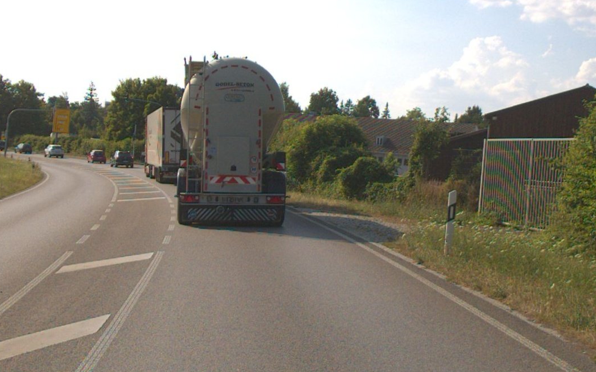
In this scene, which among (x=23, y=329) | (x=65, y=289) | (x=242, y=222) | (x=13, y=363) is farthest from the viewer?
(x=242, y=222)

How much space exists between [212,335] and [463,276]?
5.05 meters

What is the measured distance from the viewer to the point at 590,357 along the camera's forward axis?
24.5 ft

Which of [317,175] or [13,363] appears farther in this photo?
[317,175]

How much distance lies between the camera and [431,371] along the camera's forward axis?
6719mm

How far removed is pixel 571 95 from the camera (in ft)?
197

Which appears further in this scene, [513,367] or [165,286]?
[165,286]

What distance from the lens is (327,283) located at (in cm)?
1166

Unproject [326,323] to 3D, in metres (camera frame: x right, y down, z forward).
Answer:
(0.27, 1.23, 8.63)

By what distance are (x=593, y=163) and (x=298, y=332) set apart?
9.56 m

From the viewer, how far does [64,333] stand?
800cm

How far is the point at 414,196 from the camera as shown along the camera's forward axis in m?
31.9

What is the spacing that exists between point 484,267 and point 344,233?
6813mm

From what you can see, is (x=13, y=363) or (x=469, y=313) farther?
(x=469, y=313)

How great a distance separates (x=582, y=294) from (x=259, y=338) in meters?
3.92

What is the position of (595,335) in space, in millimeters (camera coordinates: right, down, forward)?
(2607, 1247, 8049)

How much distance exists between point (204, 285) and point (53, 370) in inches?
182

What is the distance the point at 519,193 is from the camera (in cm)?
2782

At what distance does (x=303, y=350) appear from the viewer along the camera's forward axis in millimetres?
7516

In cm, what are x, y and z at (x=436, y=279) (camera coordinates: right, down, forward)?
(184, 119, 1221)

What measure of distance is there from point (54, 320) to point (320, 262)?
584cm

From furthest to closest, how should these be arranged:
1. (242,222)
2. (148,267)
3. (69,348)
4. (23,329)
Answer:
(242,222) → (148,267) → (23,329) → (69,348)

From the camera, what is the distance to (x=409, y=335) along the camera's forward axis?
8230 millimetres
